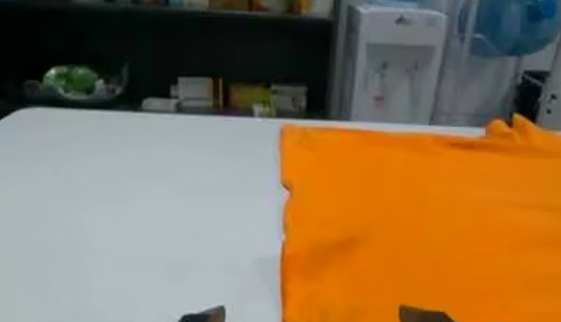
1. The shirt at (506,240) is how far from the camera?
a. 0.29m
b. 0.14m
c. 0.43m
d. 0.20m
c.
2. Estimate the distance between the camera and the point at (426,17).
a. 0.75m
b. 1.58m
b.
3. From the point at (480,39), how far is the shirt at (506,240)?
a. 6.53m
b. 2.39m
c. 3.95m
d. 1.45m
d.
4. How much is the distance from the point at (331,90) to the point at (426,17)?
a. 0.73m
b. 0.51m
b.
